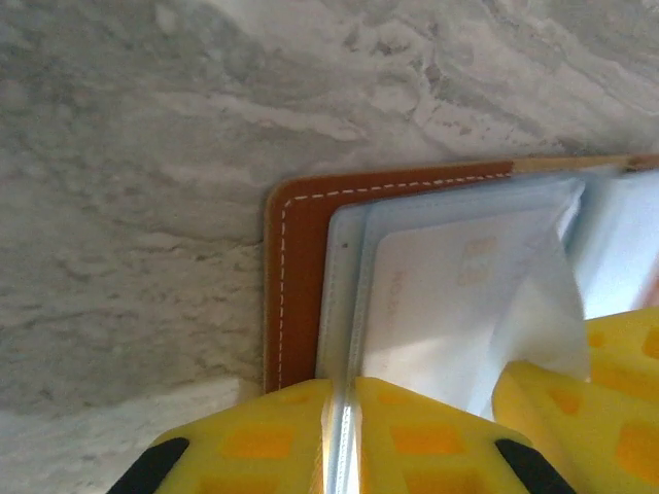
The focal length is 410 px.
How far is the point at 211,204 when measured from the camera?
0.209 ft

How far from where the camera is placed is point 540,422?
0.071 metres

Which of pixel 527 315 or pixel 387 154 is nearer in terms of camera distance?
pixel 387 154

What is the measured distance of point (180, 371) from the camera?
75 millimetres

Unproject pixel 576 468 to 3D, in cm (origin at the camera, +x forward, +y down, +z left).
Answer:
(6.0, 3.3, -3.7)

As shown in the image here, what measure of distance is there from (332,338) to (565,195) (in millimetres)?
70

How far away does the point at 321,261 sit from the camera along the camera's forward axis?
77 mm

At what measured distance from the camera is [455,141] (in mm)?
85

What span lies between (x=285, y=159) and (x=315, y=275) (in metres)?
0.023

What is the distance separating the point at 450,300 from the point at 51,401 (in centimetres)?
8.0

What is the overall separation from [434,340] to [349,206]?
4.5 cm

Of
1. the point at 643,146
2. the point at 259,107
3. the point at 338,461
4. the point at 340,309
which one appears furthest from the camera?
the point at 643,146

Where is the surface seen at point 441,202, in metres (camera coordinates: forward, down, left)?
(0.082, -0.009, -0.022)

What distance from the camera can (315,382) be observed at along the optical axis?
85mm

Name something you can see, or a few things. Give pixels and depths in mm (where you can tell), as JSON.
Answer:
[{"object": "clear sleeve", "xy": [345, 309]}, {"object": "pale card", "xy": [443, 309], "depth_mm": 96}]

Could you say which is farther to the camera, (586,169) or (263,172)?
(586,169)

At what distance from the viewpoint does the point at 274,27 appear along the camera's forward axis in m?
0.056

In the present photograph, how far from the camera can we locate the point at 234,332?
78mm
